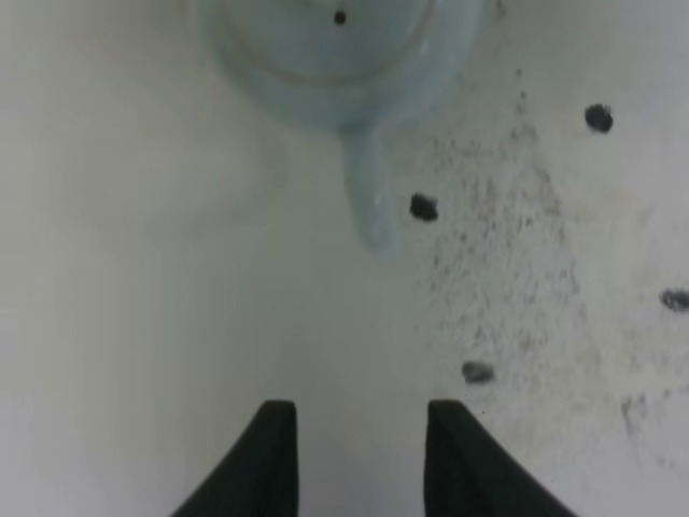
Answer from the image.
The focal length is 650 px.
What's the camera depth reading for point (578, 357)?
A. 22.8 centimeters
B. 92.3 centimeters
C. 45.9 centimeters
A
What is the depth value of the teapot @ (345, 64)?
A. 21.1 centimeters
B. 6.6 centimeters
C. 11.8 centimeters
A
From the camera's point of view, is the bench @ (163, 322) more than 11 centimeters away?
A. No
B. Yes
B
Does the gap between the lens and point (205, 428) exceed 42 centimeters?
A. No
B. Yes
A
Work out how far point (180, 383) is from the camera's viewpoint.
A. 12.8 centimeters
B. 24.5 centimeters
B
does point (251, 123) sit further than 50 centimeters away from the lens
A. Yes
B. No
B
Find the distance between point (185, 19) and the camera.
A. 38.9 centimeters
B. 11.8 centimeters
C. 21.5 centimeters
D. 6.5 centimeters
C
